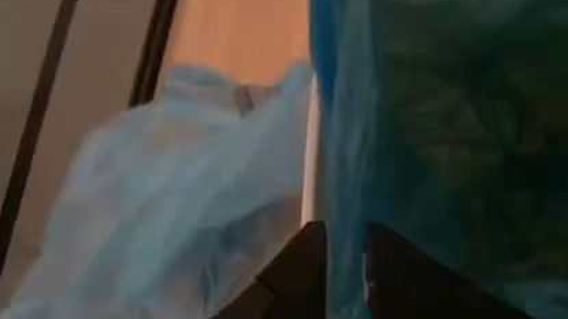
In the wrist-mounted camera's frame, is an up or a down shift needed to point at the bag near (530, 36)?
Head up to aim at the bag near (530, 36).
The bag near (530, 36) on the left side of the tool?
No.
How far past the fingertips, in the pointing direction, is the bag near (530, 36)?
Something like 10.2 centimeters.
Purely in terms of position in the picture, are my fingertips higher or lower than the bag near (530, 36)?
The fingertips are lower in the picture.
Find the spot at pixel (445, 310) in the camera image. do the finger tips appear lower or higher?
In the camera image, the finger tips appear higher than the spot at pixel (445, 310).
